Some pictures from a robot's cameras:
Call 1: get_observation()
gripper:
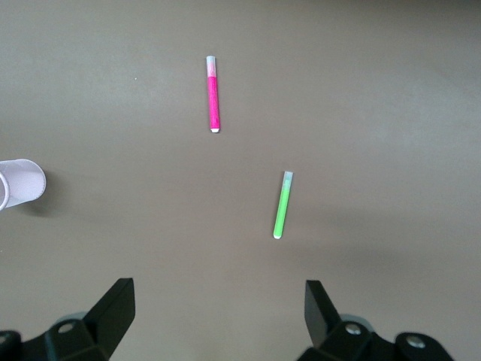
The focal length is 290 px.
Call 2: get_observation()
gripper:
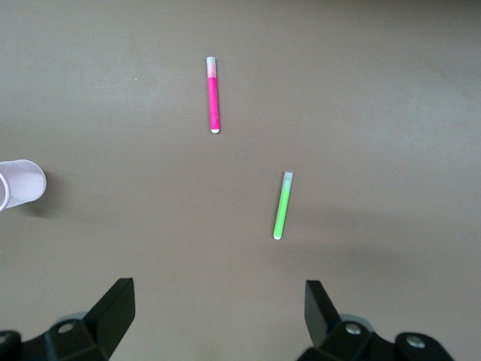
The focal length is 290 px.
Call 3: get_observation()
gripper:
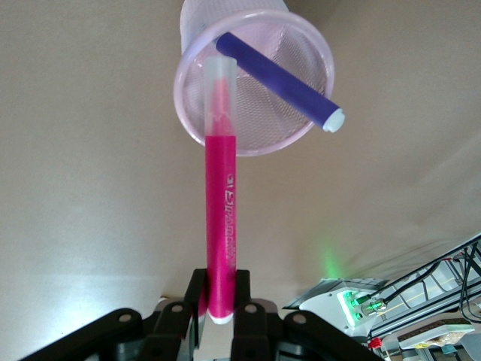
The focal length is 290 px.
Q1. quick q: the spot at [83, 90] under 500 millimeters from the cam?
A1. yes

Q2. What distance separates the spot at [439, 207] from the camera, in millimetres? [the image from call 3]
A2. 502 millimeters

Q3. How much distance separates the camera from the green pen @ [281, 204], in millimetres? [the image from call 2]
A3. 558 millimeters

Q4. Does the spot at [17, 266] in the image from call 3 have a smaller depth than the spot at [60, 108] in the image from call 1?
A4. yes

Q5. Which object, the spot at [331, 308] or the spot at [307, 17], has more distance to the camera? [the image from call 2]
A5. the spot at [307, 17]

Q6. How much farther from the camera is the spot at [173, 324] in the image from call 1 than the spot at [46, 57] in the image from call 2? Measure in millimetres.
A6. 86 millimeters

